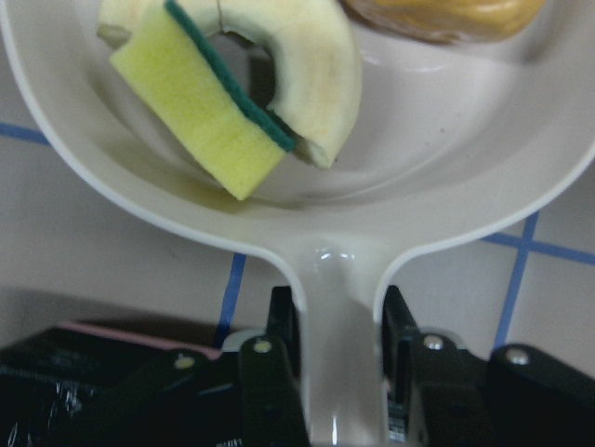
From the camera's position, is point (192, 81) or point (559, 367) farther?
point (192, 81)

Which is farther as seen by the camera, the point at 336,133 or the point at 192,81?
the point at 336,133

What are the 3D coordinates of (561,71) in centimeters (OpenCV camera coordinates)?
(10.6, -6.2, 17.4)

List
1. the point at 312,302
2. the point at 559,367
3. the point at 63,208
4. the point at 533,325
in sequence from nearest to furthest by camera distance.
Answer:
the point at 559,367 < the point at 312,302 < the point at 63,208 < the point at 533,325

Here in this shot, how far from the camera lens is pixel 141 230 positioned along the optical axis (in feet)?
1.05

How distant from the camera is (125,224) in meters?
0.32

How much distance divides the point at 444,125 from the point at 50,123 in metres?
0.16

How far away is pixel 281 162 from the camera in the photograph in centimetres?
19.0

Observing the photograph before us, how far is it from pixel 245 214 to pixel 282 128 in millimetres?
37

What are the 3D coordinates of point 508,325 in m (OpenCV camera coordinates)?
(0.173, 0.086, 0.360)

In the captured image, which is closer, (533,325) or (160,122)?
(160,122)

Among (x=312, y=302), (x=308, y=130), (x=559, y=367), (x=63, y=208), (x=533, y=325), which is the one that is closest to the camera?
(x=559, y=367)

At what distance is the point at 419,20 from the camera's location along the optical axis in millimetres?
182

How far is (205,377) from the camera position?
0.10 meters

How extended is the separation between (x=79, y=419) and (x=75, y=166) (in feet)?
0.27

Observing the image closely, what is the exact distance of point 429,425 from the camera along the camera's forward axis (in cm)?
8.0

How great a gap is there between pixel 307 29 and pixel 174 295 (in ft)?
0.75

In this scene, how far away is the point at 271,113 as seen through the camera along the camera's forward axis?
171 millimetres

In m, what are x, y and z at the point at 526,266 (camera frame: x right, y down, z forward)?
(0.189, 0.037, 0.361)

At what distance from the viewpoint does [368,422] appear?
130 millimetres

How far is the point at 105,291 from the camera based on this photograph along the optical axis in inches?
12.62

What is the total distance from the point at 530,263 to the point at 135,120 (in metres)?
0.33

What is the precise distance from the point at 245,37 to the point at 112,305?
234 millimetres
